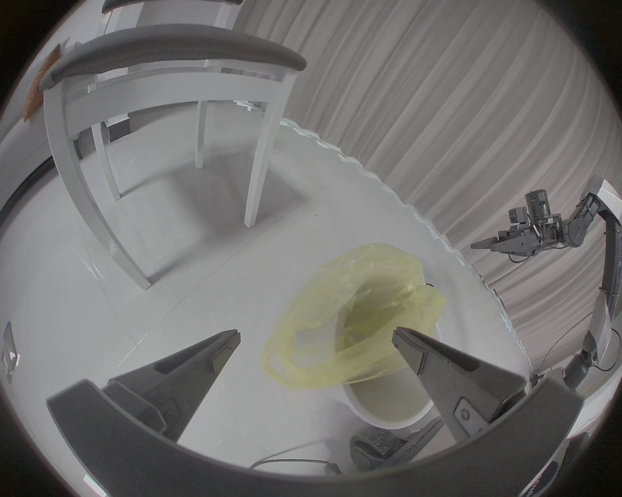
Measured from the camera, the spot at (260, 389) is 28.1 cm away.
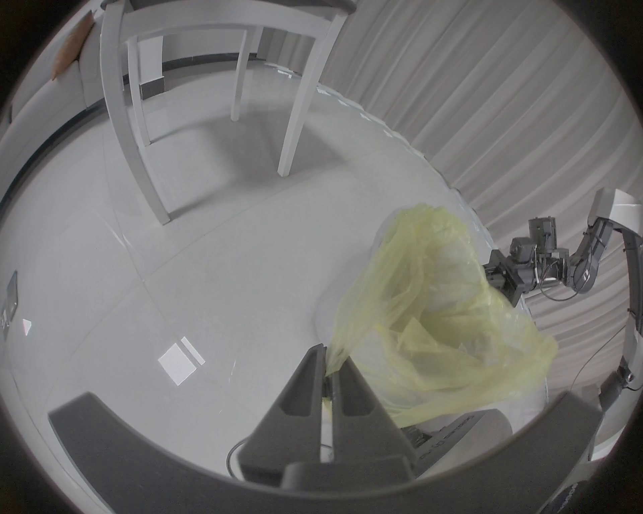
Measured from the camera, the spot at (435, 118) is 78.4 cm away.
